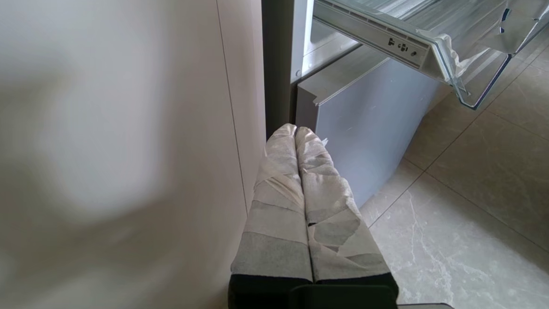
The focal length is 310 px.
Pixel (546, 300) sits 108 centimetres from the camera.
Between pixel (486, 129) and pixel (8, 3), the one that lies farther from the camera is pixel (486, 129).
The straight-line distance between pixel (546, 300) and pixel (8, 3) is 155 centimetres.
Measured in 3D, the distance from pixel (496, 193) to pixel (436, 145) is 31 centimetres.
Pixel (34, 57) and pixel (486, 129) sit about 178 centimetres from each other.
From the lens, pixel (34, 57) is about 26 centimetres away.
